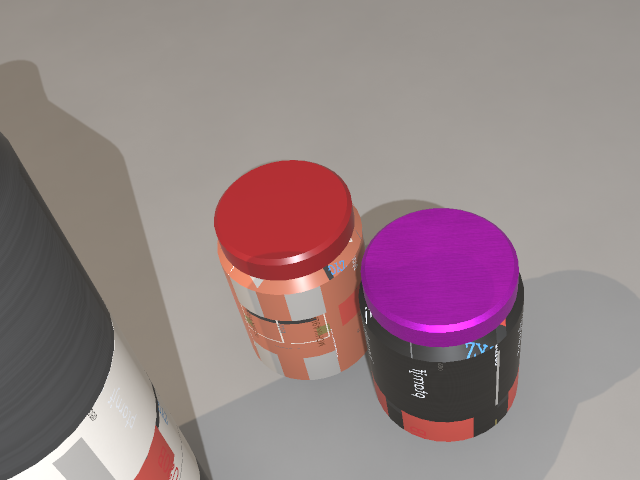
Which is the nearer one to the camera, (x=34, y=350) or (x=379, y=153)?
(x=34, y=350)

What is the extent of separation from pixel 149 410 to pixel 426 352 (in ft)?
0.376

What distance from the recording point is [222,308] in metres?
0.478

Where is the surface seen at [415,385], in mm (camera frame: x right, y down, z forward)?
(42, 64, 365)

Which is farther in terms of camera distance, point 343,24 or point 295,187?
point 343,24

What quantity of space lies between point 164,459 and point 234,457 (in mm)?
100

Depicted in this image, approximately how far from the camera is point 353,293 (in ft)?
1.303

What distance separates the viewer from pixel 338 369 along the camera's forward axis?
430 millimetres

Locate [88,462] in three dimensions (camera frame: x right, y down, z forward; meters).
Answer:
(-0.076, 0.073, 0.274)

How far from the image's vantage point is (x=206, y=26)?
657 millimetres

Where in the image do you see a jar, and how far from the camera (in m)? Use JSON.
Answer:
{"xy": [443, 322], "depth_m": 0.333}

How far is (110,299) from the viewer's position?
0.494m

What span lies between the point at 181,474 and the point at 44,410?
107 mm

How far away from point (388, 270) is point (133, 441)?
0.126 metres

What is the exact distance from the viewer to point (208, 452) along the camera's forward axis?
421 millimetres

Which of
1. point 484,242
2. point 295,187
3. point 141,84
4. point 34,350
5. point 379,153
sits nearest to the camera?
point 34,350

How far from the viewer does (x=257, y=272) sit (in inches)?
14.57

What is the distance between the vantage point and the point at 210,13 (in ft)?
2.191
